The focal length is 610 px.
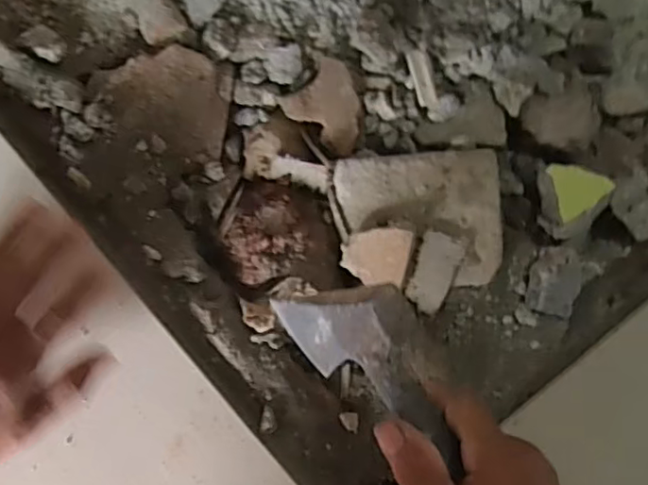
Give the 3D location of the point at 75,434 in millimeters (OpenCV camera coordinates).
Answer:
(-157, 121, 384)

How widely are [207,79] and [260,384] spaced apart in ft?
0.682

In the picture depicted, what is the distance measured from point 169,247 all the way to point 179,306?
0.039 m

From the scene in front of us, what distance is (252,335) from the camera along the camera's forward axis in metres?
0.405

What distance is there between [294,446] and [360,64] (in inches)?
10.71

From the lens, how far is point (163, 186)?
0.409 metres

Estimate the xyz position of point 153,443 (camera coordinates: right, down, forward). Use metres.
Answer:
(-0.109, 0.128, 0.388)

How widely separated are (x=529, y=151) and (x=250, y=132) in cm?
21.3

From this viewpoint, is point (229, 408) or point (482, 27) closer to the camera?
point (229, 408)

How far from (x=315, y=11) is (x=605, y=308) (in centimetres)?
29.9

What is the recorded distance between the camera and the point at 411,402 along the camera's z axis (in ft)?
0.994

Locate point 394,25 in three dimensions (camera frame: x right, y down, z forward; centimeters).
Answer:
(5.0, -15.4, 43.2)

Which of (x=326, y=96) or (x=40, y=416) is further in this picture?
(x=326, y=96)

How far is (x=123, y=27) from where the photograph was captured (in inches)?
16.14

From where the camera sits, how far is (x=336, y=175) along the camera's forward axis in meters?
0.431

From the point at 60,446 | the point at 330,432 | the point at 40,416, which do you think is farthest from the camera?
the point at 330,432

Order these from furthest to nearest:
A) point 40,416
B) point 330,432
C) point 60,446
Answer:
1. point 330,432
2. point 60,446
3. point 40,416

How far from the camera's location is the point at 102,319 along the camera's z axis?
382 mm

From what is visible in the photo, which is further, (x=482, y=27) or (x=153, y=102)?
(x=482, y=27)

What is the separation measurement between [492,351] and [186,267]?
231mm

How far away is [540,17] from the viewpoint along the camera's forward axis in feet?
1.488

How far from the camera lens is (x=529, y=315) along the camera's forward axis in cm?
45.4

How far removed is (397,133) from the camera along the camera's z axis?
1.481 feet
